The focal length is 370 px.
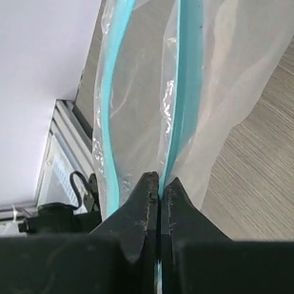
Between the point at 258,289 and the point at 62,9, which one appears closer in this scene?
the point at 258,289

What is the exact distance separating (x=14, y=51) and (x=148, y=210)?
635 mm

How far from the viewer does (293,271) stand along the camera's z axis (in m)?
0.03

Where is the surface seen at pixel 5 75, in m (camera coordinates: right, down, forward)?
(-0.255, -0.129, 0.682)

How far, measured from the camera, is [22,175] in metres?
0.85

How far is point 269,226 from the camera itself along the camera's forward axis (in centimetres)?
34.4

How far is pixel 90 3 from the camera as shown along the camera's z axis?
66.7cm

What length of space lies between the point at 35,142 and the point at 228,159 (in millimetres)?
535

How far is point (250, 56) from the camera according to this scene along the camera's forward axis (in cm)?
32.4

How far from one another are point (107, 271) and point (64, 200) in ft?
2.44

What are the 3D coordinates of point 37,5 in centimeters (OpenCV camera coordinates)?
(-18.3, -23.8, 62.9)

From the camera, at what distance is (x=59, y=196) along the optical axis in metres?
0.78

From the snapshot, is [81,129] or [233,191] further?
[81,129]

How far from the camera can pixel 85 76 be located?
67.3 centimetres

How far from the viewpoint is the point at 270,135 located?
1.108ft

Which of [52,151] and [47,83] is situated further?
[52,151]

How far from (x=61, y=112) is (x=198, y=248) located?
2.426 feet
